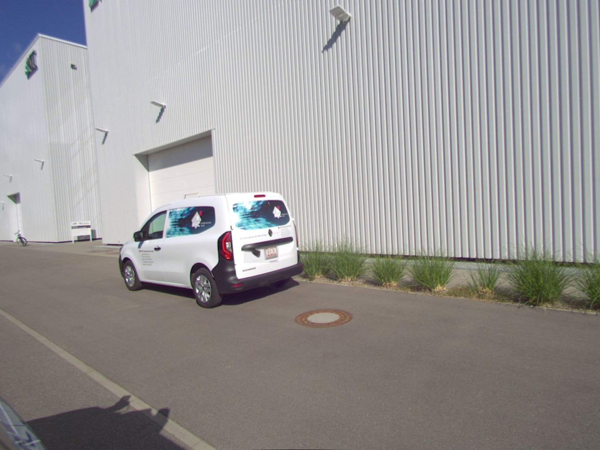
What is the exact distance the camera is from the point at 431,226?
328 inches

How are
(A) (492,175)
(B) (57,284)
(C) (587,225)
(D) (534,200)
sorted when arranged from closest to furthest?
(C) (587,225) < (D) (534,200) < (A) (492,175) < (B) (57,284)

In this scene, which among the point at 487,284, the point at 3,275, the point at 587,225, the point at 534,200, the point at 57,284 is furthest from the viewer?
the point at 3,275

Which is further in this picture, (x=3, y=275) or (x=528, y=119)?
(x=3, y=275)

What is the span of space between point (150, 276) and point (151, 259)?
1.13 feet

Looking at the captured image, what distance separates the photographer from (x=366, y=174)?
9334 millimetres

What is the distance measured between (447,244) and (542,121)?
2.87 m

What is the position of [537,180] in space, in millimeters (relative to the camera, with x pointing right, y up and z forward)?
(4416, 813, 6974)

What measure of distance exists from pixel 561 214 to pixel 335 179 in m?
5.08

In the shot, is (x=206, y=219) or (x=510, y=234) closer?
(x=206, y=219)

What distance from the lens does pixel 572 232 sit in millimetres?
6628

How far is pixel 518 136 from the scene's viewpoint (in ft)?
23.4

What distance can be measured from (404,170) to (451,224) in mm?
1603

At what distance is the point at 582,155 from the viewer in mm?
6516

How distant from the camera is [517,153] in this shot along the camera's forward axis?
7.15 metres

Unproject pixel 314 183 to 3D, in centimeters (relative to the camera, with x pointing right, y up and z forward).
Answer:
(42, 113, 1049)

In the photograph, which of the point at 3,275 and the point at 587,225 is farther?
the point at 3,275

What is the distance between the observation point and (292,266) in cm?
630

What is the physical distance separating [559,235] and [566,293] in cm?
248

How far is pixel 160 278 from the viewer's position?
6.91 m

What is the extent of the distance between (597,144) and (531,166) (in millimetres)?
1013

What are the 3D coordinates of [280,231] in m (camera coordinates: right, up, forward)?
(-0.32, -0.11, 6.24)

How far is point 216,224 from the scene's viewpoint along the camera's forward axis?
575 cm
